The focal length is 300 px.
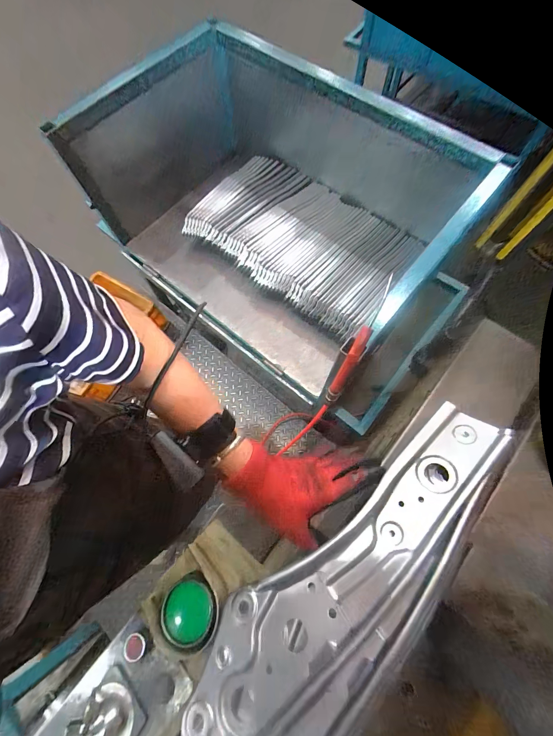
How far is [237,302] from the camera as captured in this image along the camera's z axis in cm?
104.4

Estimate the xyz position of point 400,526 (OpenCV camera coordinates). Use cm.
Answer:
(13.5, 17.3, 33.1)

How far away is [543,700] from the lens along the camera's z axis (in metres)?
0.30

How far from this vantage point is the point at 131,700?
1.251 ft

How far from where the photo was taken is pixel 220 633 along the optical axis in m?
0.33

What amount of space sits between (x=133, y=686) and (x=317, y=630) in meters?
0.27

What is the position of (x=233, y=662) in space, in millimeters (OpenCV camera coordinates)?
(-44, 302, 312)

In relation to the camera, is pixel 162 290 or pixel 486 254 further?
pixel 162 290

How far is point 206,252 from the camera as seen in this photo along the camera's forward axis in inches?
41.81

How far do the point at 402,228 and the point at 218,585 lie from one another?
1.10 meters

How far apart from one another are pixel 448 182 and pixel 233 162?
0.78 metres

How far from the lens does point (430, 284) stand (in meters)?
1.07

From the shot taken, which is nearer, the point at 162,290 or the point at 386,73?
the point at 162,290

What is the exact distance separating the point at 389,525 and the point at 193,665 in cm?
30.8

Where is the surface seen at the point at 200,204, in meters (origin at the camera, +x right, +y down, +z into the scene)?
(-0.256, -0.552, 1.026)

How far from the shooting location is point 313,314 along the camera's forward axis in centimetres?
94.1

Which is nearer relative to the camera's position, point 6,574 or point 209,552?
point 6,574

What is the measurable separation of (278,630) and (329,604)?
0.201ft

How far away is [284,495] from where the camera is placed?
337 mm

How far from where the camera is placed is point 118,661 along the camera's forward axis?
0.40m

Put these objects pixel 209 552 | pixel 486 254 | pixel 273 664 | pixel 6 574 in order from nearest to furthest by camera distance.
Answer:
pixel 6 574 → pixel 273 664 → pixel 209 552 → pixel 486 254

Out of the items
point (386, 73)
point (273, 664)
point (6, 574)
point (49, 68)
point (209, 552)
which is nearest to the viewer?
point (6, 574)

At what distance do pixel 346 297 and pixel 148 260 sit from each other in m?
0.71
